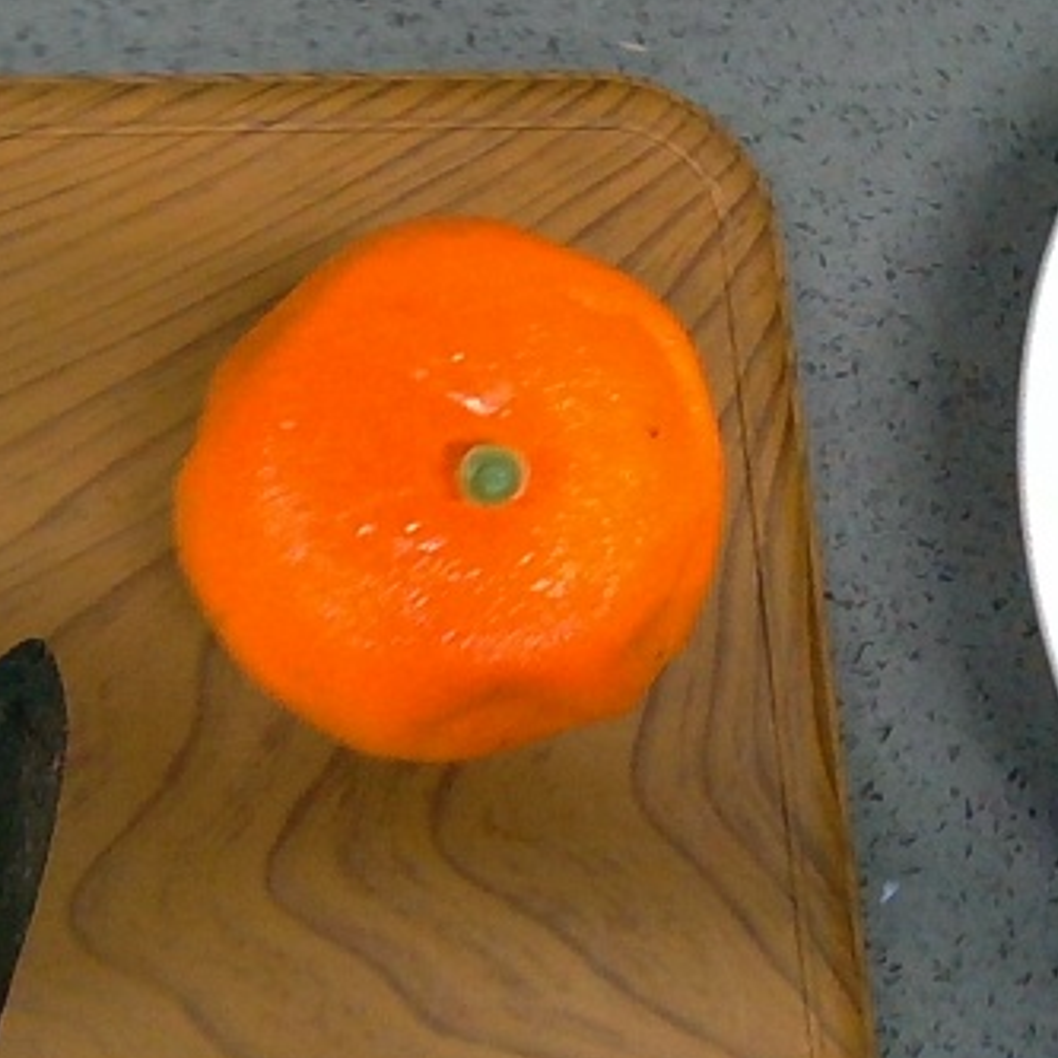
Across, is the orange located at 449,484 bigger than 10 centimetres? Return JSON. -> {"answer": false}
